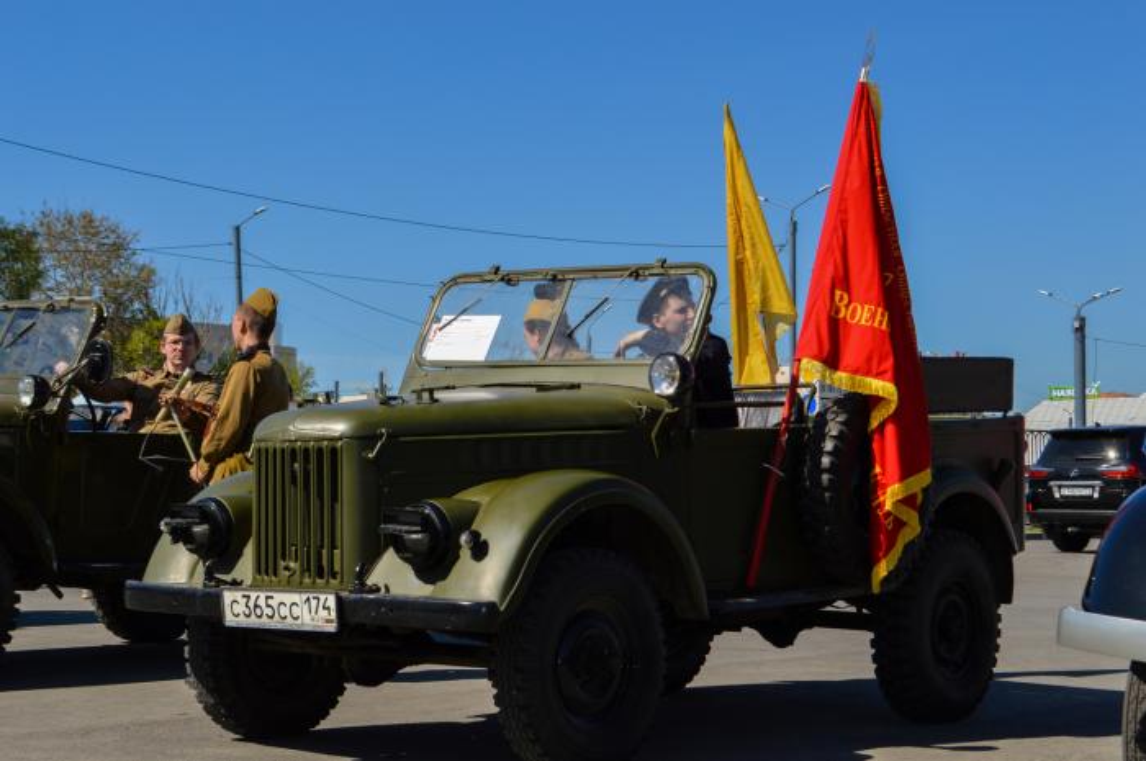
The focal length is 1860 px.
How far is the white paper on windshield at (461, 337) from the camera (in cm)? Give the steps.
Opposite edges: (427, 337), (494, 337)
Physical size ≈ 30.7 cm
Size in pixels = 494 - 427 = 67 px
Depth = focal length · physical size / size in pixels = 1860 · 30.7 / 67 = 852.3 cm
